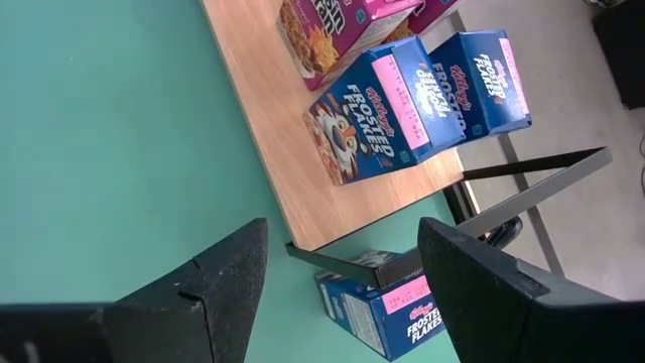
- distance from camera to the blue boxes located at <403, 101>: 7.6 in
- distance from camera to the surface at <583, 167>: 7.9 in
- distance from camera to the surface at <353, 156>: 9.8 in
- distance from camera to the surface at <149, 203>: 11.5 in
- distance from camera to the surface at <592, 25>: 78.7 in
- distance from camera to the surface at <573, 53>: 74.7 in
